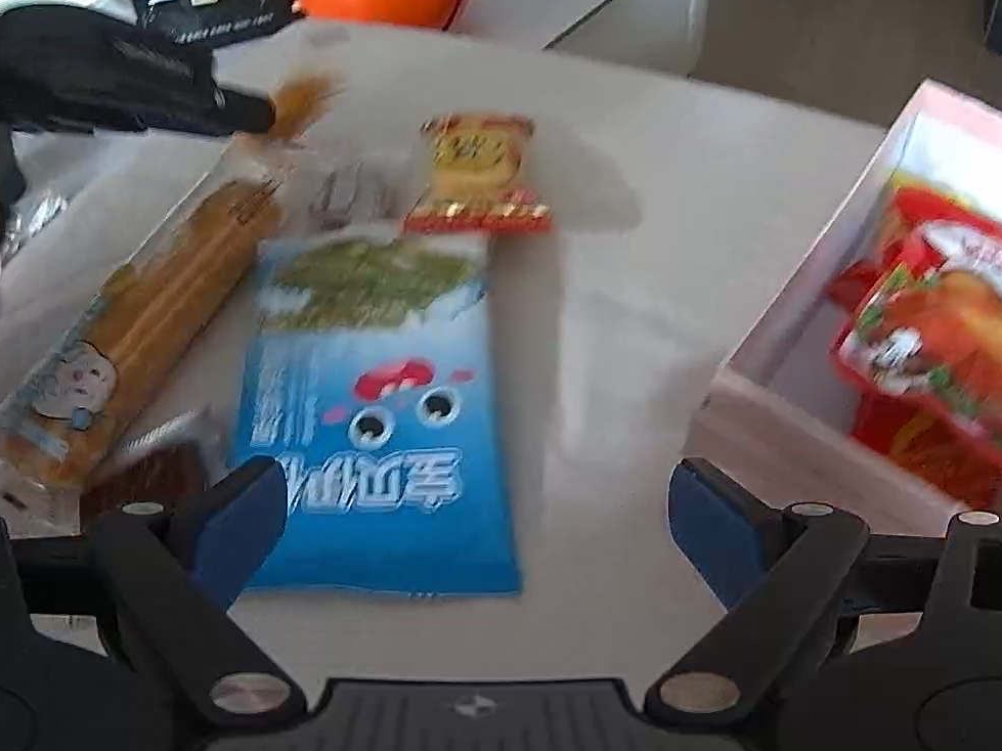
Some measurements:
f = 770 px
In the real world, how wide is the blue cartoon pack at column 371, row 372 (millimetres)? The breadth of the blue cartoon pack at column 371, row 372 is about 85 millimetres.
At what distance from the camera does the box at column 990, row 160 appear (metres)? Measured from the camera, the box at column 990, row 160 is 0.264 metres away.
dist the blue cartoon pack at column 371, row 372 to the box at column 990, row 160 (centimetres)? The Euclidean distance from the blue cartoon pack at column 371, row 372 to the box at column 990, row 160 measures 26.3 centimetres.
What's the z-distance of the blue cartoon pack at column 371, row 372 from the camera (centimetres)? The depth of the blue cartoon pack at column 371, row 372 is 25.1 centimetres.
